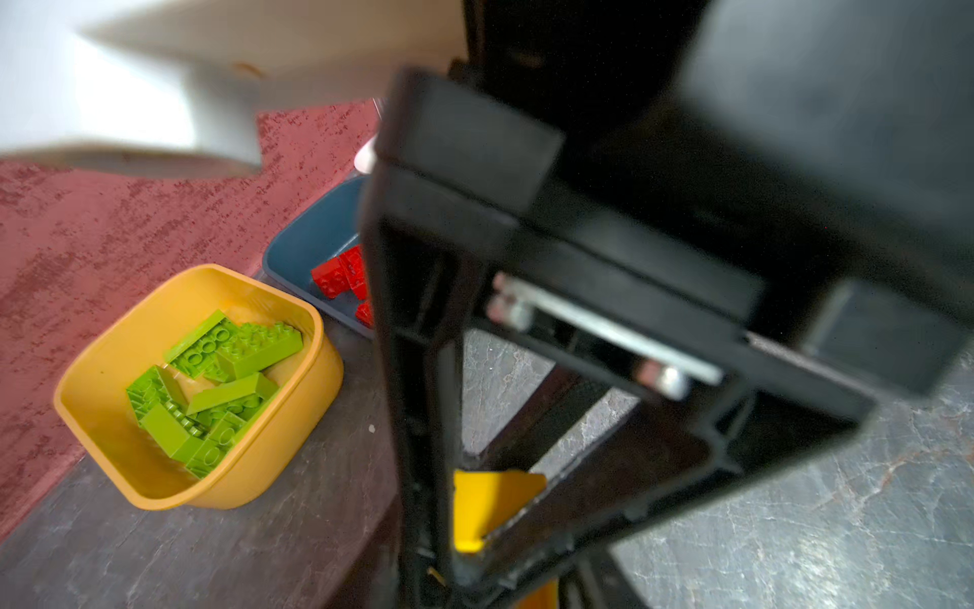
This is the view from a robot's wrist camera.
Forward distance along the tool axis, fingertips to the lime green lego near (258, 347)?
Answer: About 21.4 cm.
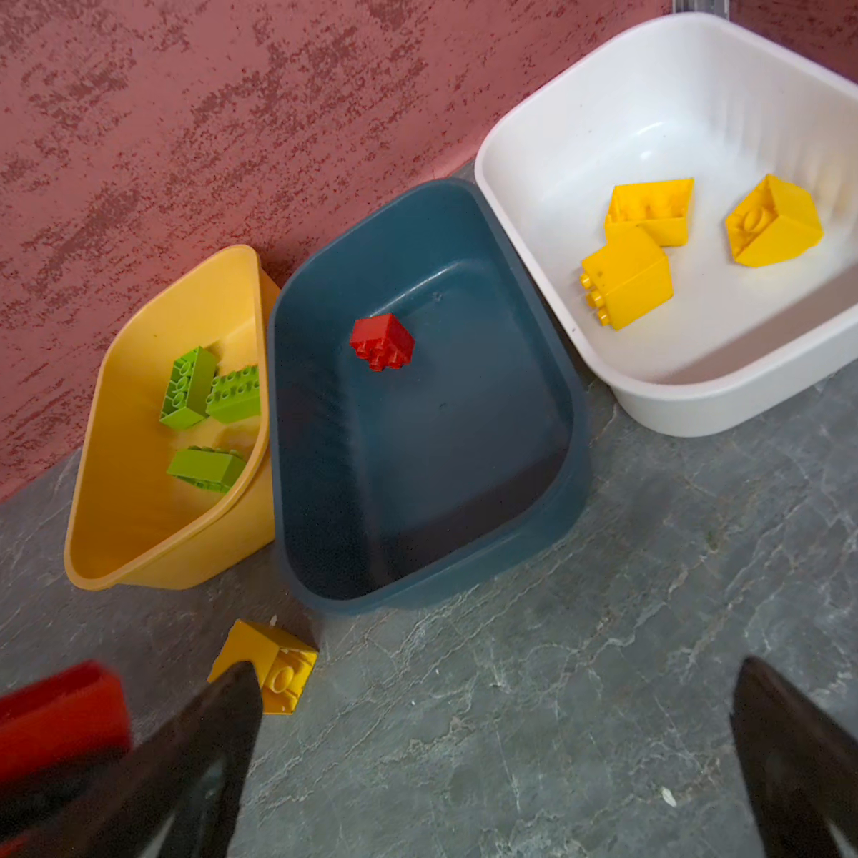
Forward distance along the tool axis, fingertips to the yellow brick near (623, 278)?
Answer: About 20.5 cm.
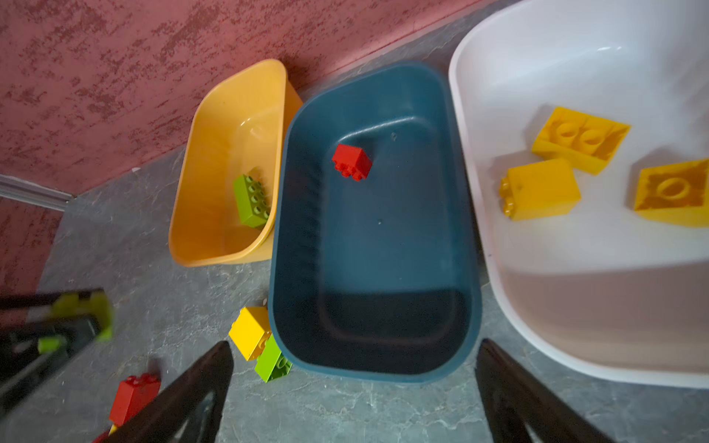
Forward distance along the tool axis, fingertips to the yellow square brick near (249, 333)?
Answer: About 11.6 cm.
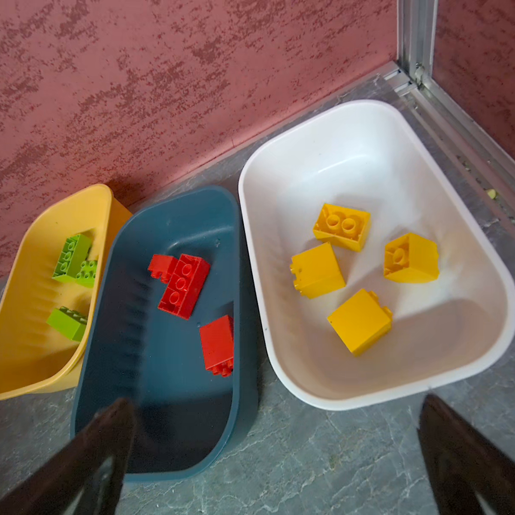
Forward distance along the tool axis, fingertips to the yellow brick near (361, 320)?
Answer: About 11.8 cm.
